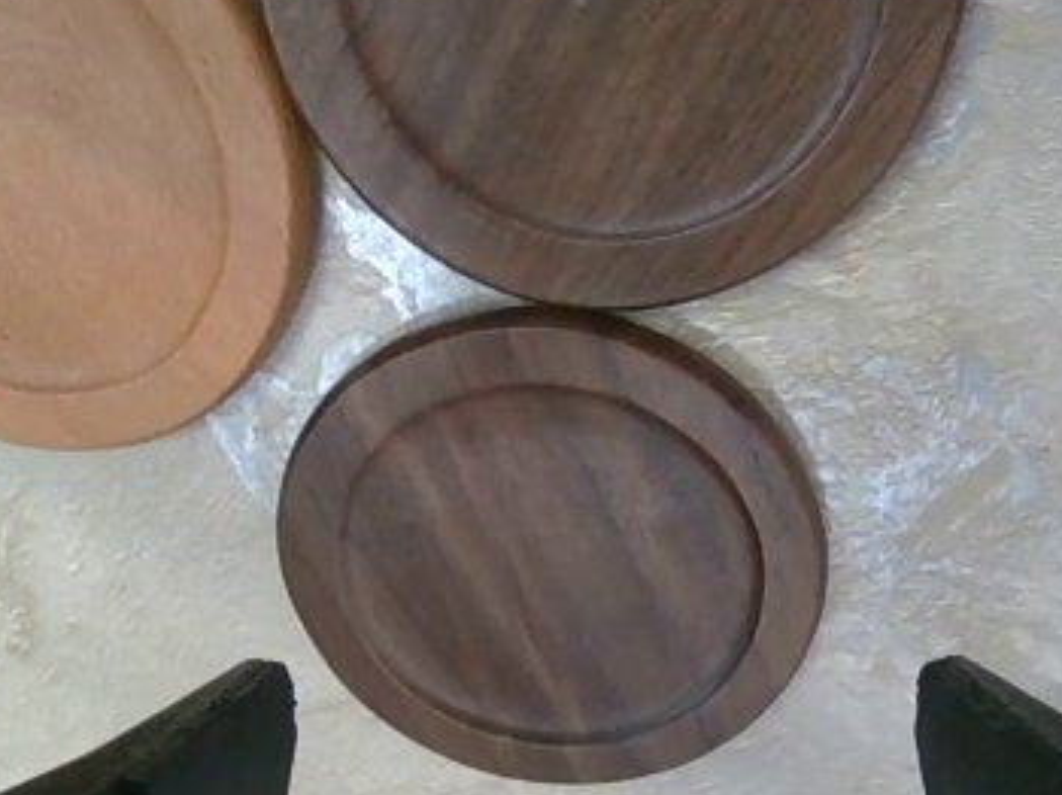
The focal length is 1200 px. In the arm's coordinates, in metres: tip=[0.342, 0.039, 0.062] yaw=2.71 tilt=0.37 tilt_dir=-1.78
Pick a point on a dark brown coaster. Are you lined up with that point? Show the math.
Dark brown coaster: pixel (553, 544)
Where the gripper would land: (628, 509)
Error right in the picture ≈ -0.012 m
Error up in the picture ≈ -0.008 m
Picture right, in the arm's axes = (cos(yaw), sin(yaw)) = (cos(2.71), sin(2.71)) = (-0.908, 0.418)
Picture up, in the arm's axes = (-sin(yaw), cos(yaw)) = (-0.418, -0.908)
Move = error right × picture right + error up × picture up = -0.012 × (-0.908, 0.418) + (-0.008) × (-0.418, -0.908) = (0.014, 0.002) m
New position = tip + move = (0.342, 0.039) + (0.014, 0.002) = (0.356, 0.041) m
Length of the move = √(0.014² + 0.002²) = 0.014 m
Lined up (within 0.02 m)? 0.014 < 0.02, so yes
